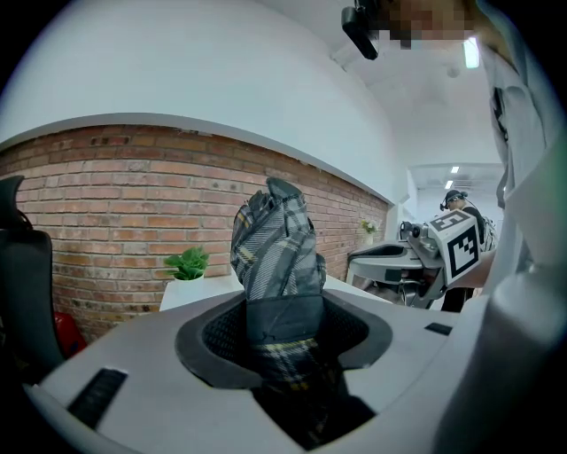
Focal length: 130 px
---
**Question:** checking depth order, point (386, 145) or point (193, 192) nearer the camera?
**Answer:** point (193, 192)

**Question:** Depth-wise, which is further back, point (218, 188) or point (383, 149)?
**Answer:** point (383, 149)

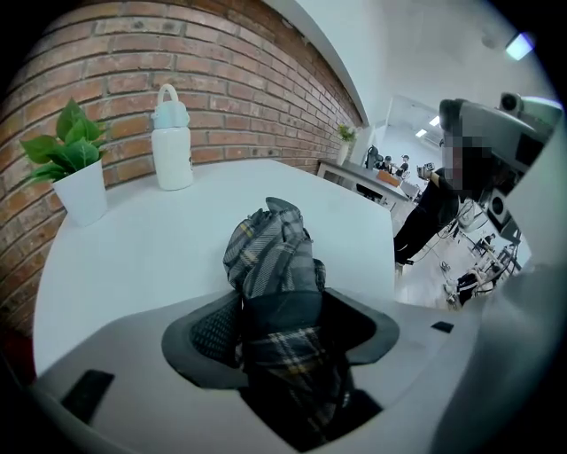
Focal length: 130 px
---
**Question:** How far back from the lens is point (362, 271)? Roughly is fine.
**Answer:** 0.2 meters

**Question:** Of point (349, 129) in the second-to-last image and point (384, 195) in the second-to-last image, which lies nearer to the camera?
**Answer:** point (349, 129) in the second-to-last image

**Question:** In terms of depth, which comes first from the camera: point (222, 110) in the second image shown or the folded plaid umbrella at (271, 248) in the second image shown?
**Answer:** the folded plaid umbrella at (271, 248) in the second image shown

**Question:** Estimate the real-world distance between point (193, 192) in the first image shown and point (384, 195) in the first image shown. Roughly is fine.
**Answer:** 2.1 meters

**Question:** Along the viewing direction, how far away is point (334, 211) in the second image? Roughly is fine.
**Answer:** 0.3 meters

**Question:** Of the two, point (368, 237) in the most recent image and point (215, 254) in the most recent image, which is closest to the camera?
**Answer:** point (215, 254) in the most recent image

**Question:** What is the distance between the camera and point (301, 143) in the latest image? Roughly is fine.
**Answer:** 0.9 meters

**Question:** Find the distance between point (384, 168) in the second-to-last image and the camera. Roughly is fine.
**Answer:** 1.5 meters

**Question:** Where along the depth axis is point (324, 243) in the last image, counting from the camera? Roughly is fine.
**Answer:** 0.2 meters

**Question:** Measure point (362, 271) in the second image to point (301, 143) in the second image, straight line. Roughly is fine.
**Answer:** 0.9 meters

